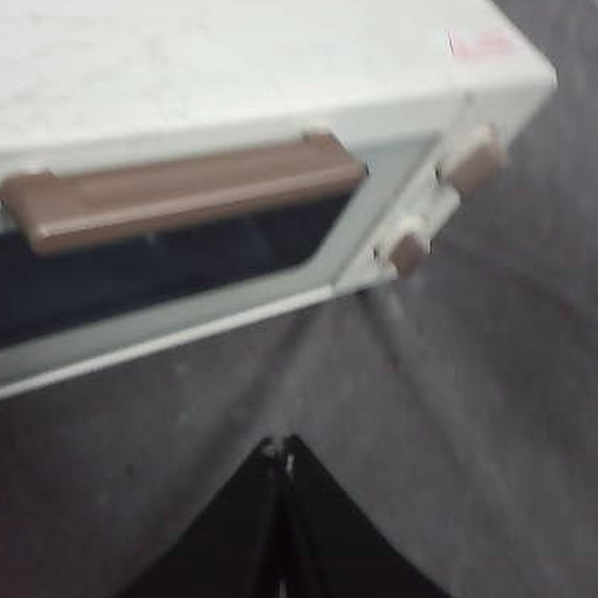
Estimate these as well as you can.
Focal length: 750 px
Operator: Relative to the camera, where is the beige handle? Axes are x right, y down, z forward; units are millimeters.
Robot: [-69, -21, 236]
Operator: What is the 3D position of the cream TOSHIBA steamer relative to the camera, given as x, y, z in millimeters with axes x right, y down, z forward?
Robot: [-67, -48, 241]
